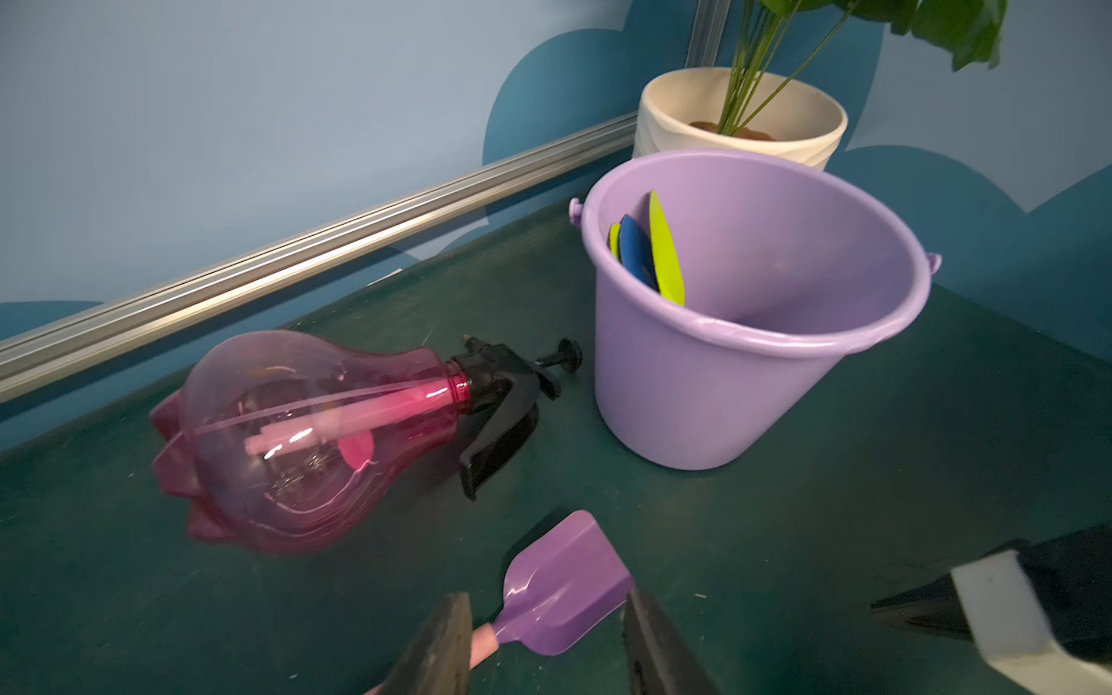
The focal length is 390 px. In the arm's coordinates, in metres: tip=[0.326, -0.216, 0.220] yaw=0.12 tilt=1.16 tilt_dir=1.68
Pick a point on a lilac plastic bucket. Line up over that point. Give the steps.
Lilac plastic bucket: pixel (805, 264)
Going straight down, the gripper lands at: (544, 676)
Error right in the image ≈ 0.209 m
Error up in the image ≈ 0.243 m
Image right, in the arm's axes = (cos(yaw), sin(yaw)) = (cos(0.12), sin(0.12)) = (0.993, 0.120)
Image up, in the arm's axes = (-sin(yaw), cos(yaw)) = (-0.120, 0.993)
Move = error right · image right + error up · image up = 0.209 · (0.993, 0.120) + 0.243 · (-0.120, 0.993) = (0.178, 0.266) m
New position = tip + move = (0.326, -0.216) + (0.178, 0.266) = (0.504, 0.050) m
Distance to move = √(0.178² + 0.266²) = 0.320 m
Lined up to begin with (within 0.02 m)? 0.320 ≥ 0.02, so no
